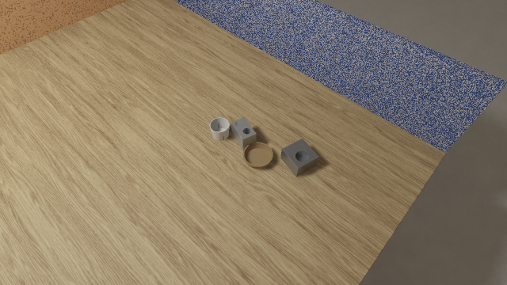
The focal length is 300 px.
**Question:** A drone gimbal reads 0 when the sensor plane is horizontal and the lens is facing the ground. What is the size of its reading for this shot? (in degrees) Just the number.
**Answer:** 37

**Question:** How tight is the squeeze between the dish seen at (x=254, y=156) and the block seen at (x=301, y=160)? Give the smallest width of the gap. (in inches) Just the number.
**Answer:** 0.9

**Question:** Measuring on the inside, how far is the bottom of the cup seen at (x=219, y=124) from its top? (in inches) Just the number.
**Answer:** 1.6

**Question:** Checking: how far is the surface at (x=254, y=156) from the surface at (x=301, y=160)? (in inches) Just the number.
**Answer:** 4.9

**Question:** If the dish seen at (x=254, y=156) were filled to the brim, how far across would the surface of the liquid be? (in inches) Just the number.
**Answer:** 2.9

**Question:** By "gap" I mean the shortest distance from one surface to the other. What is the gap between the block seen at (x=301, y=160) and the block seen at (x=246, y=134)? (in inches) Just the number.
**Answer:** 3.1

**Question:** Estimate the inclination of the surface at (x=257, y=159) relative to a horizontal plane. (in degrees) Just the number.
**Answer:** 0

